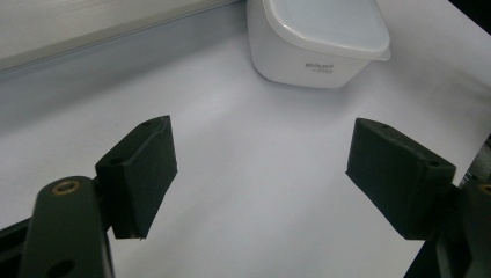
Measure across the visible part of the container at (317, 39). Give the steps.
Real span ≈ 12.1 cm
Edge pixels: (250, 44), (389, 44)
Span in pixels = 389 - 250 = 139 px
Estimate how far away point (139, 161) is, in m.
0.076
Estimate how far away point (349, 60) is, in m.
0.223
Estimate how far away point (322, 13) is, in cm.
20.2
